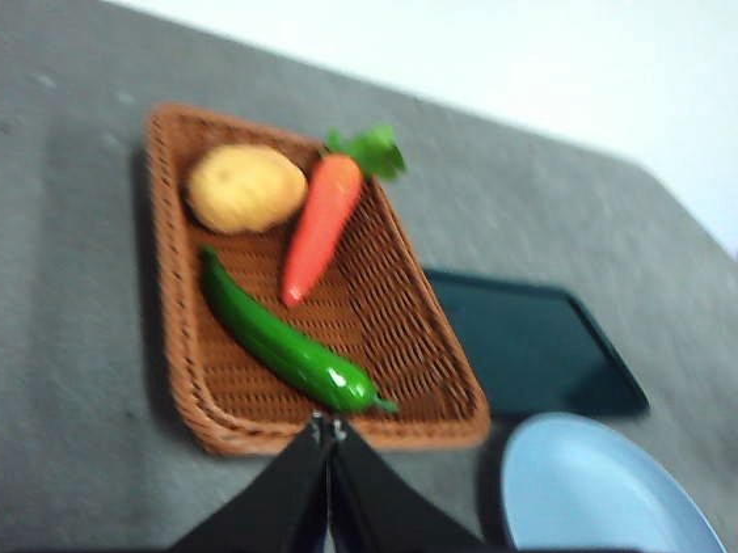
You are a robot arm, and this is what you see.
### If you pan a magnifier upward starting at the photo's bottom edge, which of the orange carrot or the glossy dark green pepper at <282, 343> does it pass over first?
the glossy dark green pepper

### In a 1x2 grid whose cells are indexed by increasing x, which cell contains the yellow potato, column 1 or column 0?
column 0

